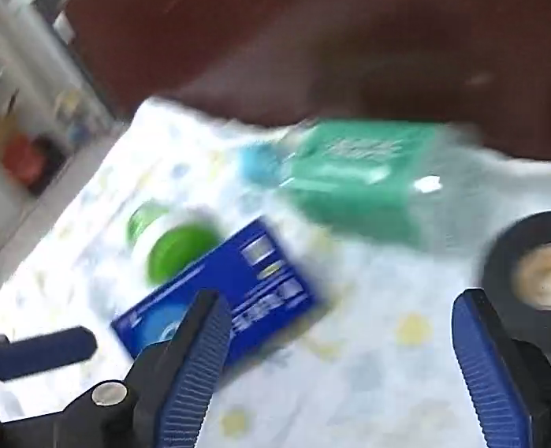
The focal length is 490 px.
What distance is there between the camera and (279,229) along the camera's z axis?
316mm

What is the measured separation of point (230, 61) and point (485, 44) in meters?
0.19

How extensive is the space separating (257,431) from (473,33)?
0.719ft

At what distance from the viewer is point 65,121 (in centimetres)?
229.2

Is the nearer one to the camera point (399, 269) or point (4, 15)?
point (399, 269)

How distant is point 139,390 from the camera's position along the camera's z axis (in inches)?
3.38

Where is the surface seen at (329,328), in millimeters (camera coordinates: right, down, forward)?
(28, 55, 251)

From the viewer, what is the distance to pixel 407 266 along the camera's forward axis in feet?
0.82

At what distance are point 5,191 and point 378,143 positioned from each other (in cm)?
235.7

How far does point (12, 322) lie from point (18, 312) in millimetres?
11

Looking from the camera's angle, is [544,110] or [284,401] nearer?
[544,110]

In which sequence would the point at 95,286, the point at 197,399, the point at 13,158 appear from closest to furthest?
the point at 197,399, the point at 95,286, the point at 13,158

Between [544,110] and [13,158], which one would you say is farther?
[13,158]

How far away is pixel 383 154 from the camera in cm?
23.3

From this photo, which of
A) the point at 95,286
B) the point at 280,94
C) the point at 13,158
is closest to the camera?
the point at 280,94

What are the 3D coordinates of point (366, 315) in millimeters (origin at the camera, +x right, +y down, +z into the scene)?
(46, 48, 244)

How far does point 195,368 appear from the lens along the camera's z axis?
0.317ft

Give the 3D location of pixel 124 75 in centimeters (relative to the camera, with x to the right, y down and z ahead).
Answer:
(-15.4, -14.4, 45.5)

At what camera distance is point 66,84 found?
7.270 ft

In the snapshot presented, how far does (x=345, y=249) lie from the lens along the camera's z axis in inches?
10.95

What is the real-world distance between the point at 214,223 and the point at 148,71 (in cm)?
20.3

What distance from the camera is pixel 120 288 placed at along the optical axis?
13.91 inches

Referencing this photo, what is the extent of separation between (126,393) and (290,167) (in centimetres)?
20.1
